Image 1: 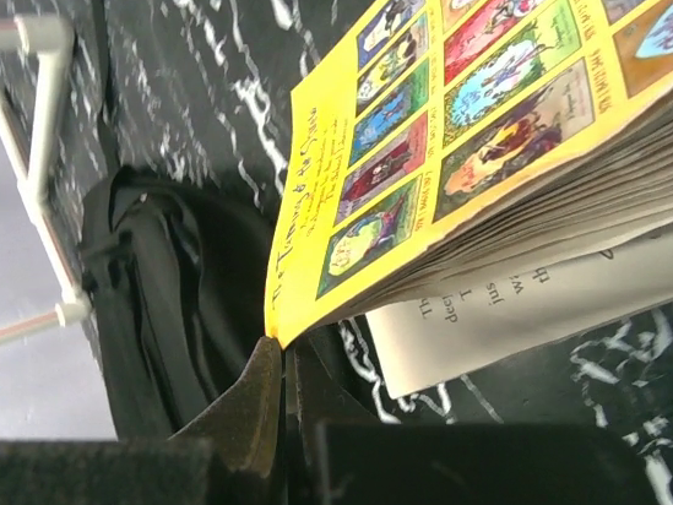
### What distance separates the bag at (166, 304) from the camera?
Around 34.1 cm.

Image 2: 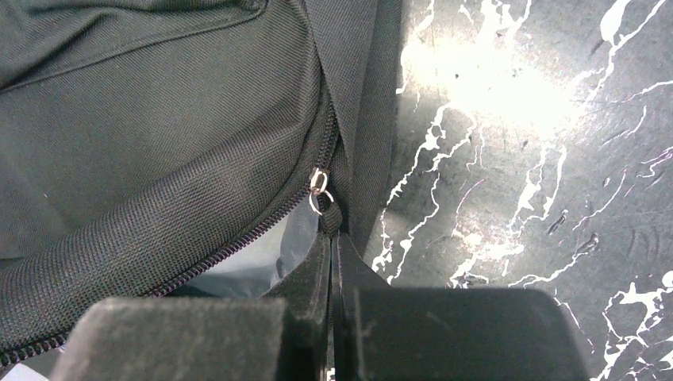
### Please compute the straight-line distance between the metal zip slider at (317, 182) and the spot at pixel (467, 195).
About 10.8 cm, straight-line.

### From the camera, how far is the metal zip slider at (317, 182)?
It's roughly 15.0 cm from the lens.

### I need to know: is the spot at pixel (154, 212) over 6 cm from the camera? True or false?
true

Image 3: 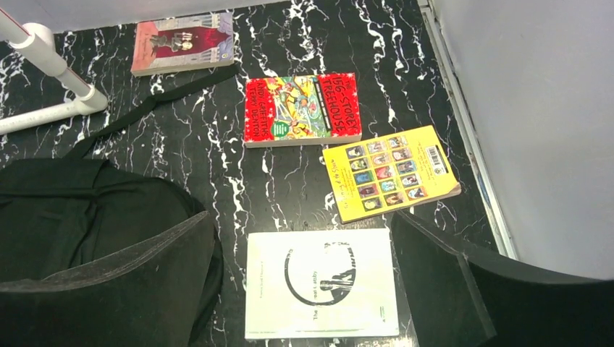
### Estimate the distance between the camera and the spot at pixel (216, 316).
Maybe 46.8 cm.

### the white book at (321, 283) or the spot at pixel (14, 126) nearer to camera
The white book at (321, 283) is nearer.

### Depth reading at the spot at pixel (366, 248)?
Roughly 47.2 cm from the viewpoint.

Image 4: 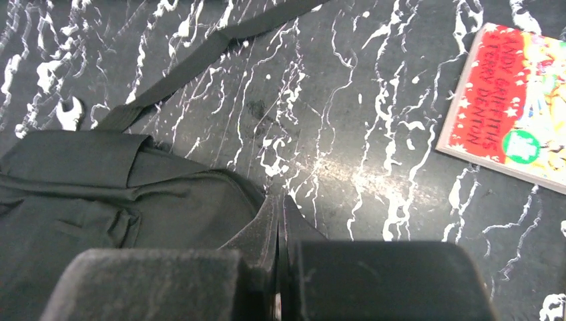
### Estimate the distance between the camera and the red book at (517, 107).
Its depth is about 26.2 cm.

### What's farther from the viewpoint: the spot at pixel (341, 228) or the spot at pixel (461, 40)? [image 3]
Looks like the spot at pixel (461, 40).

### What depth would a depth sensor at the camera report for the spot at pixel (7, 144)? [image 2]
Estimated at 22.4 cm.

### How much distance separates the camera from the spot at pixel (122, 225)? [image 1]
It's about 40.2 cm away.

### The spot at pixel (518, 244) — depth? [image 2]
Its depth is about 21.2 cm.

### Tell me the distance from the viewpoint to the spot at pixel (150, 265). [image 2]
Looks like 11.7 cm.

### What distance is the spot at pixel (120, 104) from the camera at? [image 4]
34.0 cm, roughly.

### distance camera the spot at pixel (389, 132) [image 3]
The camera is 55.0 cm from the spot at pixel (389, 132).

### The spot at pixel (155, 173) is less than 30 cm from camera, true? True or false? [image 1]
false

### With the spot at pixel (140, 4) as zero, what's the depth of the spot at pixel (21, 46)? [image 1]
8.7 cm farther.

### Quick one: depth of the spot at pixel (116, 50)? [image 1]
Close to 44.6 cm.

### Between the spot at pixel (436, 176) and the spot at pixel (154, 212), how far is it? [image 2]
The distance is about 15.8 cm.

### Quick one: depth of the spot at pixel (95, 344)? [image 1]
Roughly 83.8 cm.

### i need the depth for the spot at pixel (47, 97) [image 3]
It's roughly 60.1 cm from the lens.

